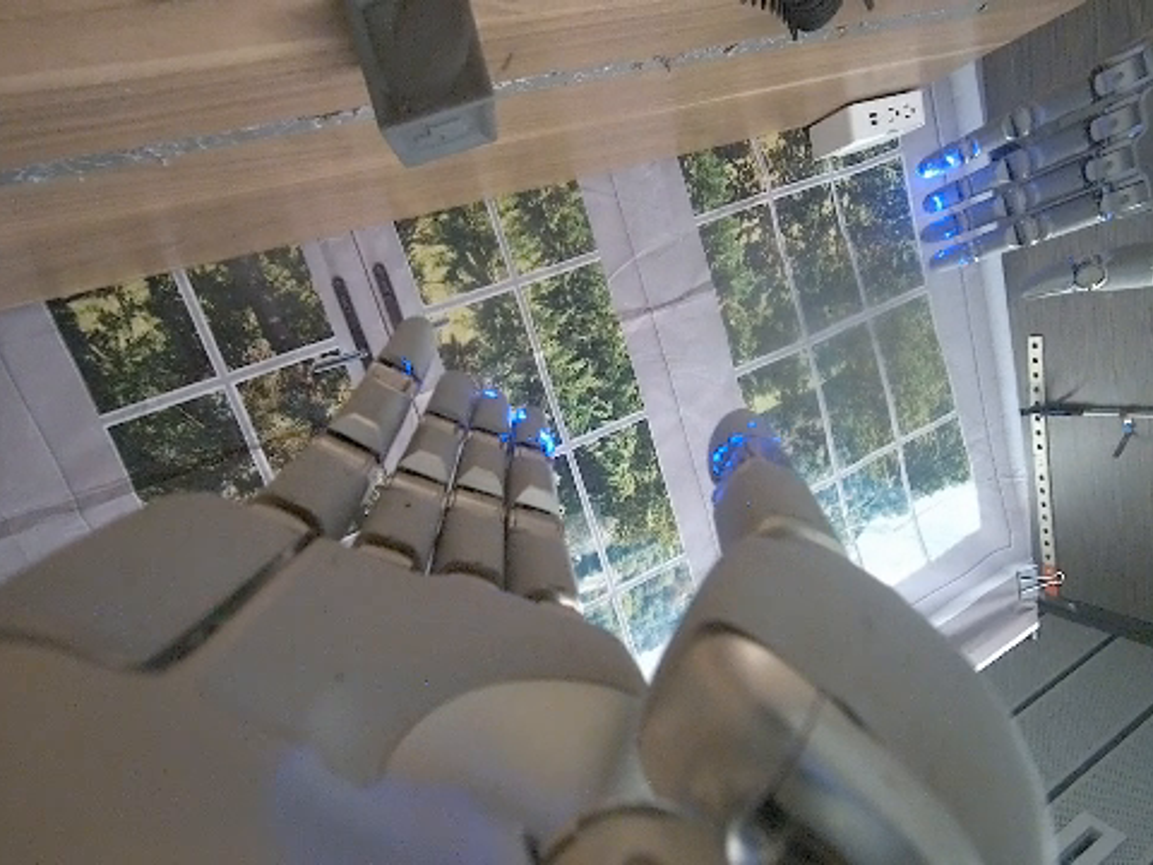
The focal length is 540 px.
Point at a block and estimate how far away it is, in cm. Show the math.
Position in the image: (419, 68)
Edges: (369, 86), (483, 56)
Size in the image = √((483 - 369)² + (86 - 56)²) = 118 px
Real size ≈ 5.1 cm
Distance from the camera = focal length × real size / size in the image = 540 × 5.1 / 118 = 23.3 cm
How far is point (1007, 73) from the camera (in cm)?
152.7
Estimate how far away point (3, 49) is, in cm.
20.3
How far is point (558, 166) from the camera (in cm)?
58.0
